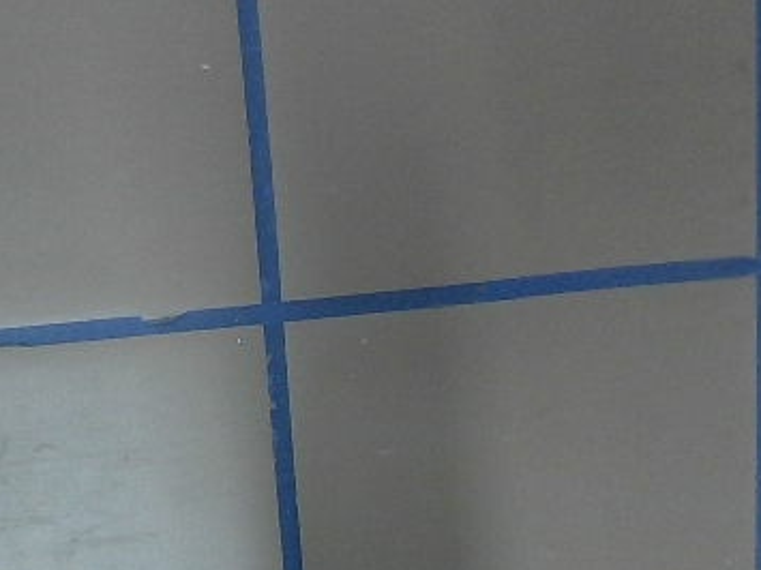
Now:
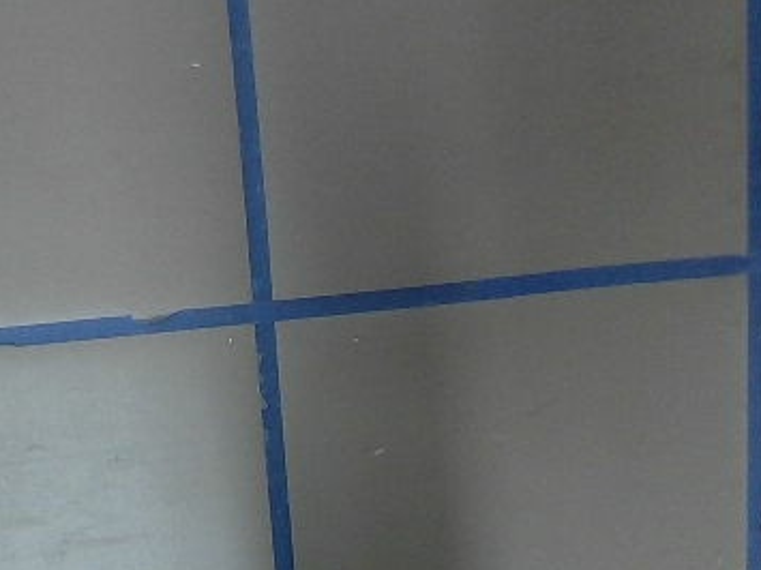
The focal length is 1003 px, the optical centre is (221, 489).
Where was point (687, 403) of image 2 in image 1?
[695, 405]
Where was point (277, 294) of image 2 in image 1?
[286, 295]
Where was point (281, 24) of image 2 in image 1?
[291, 26]
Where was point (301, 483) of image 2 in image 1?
[309, 483]
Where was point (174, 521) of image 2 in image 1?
[183, 521]
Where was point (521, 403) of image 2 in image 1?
[530, 404]
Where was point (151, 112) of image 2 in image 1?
[161, 113]
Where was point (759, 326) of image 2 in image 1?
out of view
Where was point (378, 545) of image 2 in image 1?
[386, 545]
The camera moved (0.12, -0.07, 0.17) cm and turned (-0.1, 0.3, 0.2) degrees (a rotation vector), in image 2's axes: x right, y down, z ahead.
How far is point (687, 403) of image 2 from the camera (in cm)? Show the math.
In image 1: (695, 405)
Lens distortion: small
Without the rotation = (695, 405) rotated by (0.1, -0.3, -0.2) degrees = (688, 402)
Parallax in x = 688 - 687 = 1 px, too small to triangulate
Depth by eye ≈ 49.9 cm
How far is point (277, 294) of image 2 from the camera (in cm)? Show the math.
In image 1: (286, 295)
Lens distortion: small
Without the rotation = (286, 295) rotated by (0.1, -0.3, -0.2) degrees = (280, 293)
Parallax in x = 280 - 277 = 3 px, too small to triangulate
Depth by eye ≈ 48.8 cm
